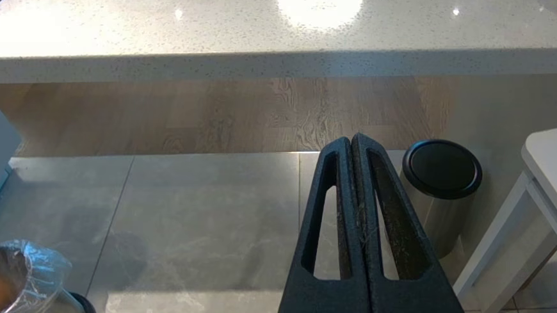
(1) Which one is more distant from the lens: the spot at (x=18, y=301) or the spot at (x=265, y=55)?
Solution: Of the two, the spot at (x=18, y=301) and the spot at (x=265, y=55), the farther is the spot at (x=18, y=301).
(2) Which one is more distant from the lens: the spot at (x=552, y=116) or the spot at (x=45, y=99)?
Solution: Of the two, the spot at (x=552, y=116) and the spot at (x=45, y=99), the farther is the spot at (x=45, y=99).
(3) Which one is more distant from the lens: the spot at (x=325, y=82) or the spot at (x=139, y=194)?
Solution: Of the two, the spot at (x=325, y=82) and the spot at (x=139, y=194), the farther is the spot at (x=325, y=82).
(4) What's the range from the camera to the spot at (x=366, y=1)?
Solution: Looking through the camera, the spot at (x=366, y=1) is about 540 mm away.
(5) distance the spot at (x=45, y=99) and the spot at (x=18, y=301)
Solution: Going straight from the spot at (x=45, y=99) to the spot at (x=18, y=301) covers 1076 mm.
